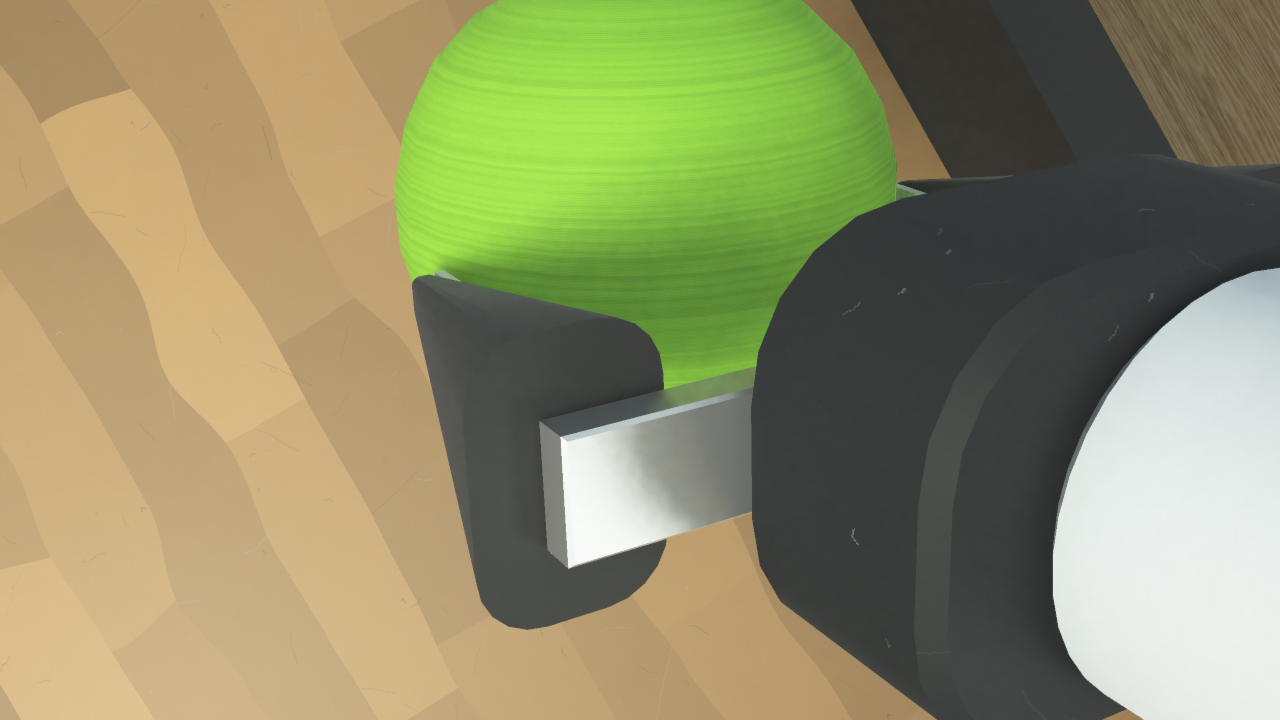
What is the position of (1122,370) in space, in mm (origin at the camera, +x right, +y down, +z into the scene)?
(46, 1, 147)

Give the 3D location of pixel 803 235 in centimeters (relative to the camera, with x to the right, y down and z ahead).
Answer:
(2.3, -1.8, 22.1)

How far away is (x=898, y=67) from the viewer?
0.459m

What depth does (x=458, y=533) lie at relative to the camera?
1.548 ft

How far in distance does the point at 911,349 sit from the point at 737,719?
344mm

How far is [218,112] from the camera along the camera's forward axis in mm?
471

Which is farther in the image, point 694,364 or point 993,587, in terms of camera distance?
point 694,364

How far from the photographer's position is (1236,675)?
0.426 ft

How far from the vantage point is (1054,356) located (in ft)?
0.469

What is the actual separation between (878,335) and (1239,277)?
3.5 centimetres

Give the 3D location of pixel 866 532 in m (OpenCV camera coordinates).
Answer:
(0.022, 0.017, 0.152)

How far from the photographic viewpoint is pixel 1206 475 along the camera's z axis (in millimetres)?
133

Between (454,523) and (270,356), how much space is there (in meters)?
0.076

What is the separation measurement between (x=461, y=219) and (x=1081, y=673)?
0.110m

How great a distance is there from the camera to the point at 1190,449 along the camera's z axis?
0.443 ft

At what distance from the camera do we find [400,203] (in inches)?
9.49

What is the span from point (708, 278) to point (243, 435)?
289mm

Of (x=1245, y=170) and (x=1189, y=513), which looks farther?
(x=1245, y=170)

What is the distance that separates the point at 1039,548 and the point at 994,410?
0.058 ft

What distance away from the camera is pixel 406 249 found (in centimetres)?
24.2
